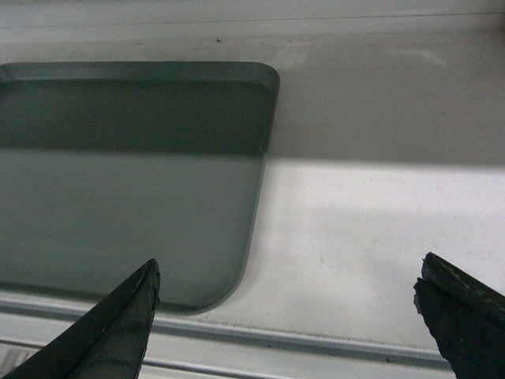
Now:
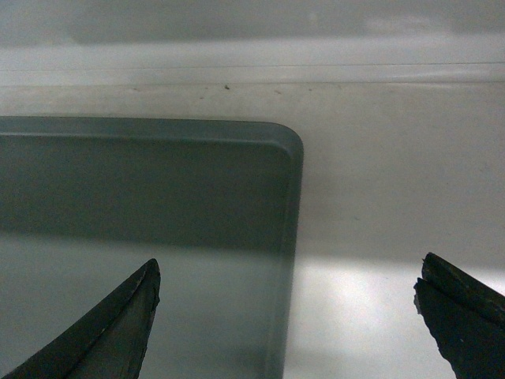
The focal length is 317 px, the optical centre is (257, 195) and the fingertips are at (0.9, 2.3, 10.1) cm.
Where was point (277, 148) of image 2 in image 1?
[258, 84]
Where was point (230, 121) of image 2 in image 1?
[219, 62]
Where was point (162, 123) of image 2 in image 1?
[160, 65]
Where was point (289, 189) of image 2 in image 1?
[266, 113]
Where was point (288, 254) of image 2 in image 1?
[262, 157]
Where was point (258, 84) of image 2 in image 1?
[245, 38]
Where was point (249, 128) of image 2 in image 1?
[235, 68]
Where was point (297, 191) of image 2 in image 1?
[273, 113]
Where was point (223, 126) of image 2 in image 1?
[213, 67]
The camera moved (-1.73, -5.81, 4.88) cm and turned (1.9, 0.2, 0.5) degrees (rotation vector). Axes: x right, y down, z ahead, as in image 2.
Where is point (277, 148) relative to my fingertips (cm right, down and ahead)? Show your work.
Same point in image 1: (258, 84)
Lens distortion: small
Without the rotation = (258, 84) rotated by (-1.9, -0.2, -0.5) degrees = (256, 96)
Disparity in y = 96 − 148 = -52 px
Pixels from centre = 96 − 195 = -99 px
Depth = (focal length × move down − pixels from centre × move ahead) / disparity = (317 × (-5.81) − (-99) × 4.88) / (-52) = (-1841.77 − (-483.12)) / (-52) = -1358.65 / (-52) = 26.1 cm
Right of the camera = (x − centre x) × depth / focal length = (277 − 257) × 26.1 / 317 = 1.6 cm
Down from the camera = (y − centre y) × depth / focal length = (148 − 195) × 26.1 / 317 = -3.9 cm
From the fingertips = (right, down, depth) − fingertips = (1.6, -3.9, 26.1) − (0.9, 2.3, 10.1) = (0.7, -6.2, 16.0) cm
Would the fingertips close on that exact spot? no
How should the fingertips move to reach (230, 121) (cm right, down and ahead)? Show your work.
Same point in image 1: (219, 62)
Lens distortion: small
Without the rotation = (219, 62) rotated by (-1.9, -0.2, -0.5) degrees = (217, 74)
Disparity in y = 74 − 121 = -47 px
Pixels from centre = 74 − 195 = -121 px
Depth = (focal length × move down − pixels from centre × move ahead) / disparity = (317 × (-5.81) − (-121) × 4.88) / (-47) = (-1841.77 − (-590.48)) / (-47) = -1251.29 / (-47) = 26.6 cm
Right of the camera = (x − centre x) × depth / focal length = (230 − 257) × 26.6 / 317 = -2.3 cm
Down from the camera = (y − centre y) × depth / focal length = (121 − 195) × 26.6 / 317 = -6.2 cm
From the fingertips = (right, down, depth) − fingertips = (-2.3, -6.2, 26.6) − (0.9, 2.3, 10.1) = (-3.2, -8.5, 16.5) cm
Would the fingertips close on that exact spot? no
